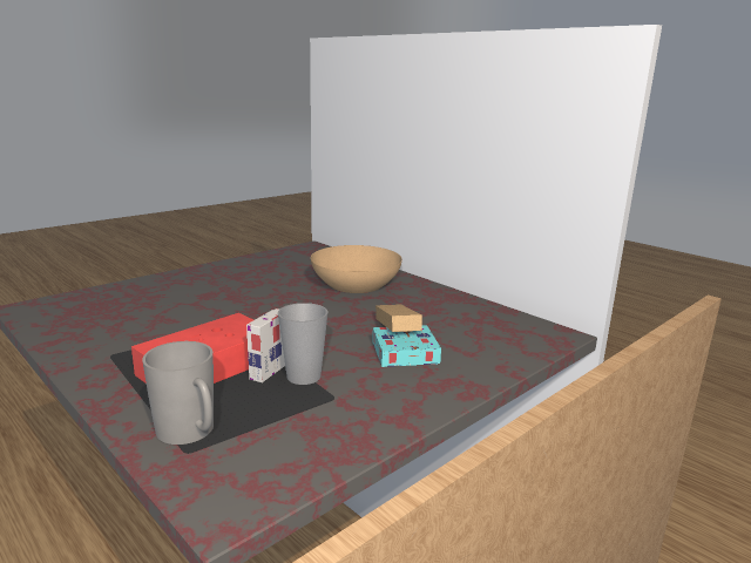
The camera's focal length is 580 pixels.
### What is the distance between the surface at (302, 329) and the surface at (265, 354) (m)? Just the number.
0.082

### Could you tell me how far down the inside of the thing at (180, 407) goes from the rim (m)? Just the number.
0.098

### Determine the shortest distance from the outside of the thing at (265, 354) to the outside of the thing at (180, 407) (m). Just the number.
0.102

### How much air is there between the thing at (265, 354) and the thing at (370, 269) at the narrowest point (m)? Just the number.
0.297

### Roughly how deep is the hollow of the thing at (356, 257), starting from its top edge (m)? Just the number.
0.054

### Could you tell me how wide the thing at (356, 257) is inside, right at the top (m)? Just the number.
0.199

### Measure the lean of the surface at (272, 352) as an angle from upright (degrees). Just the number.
0

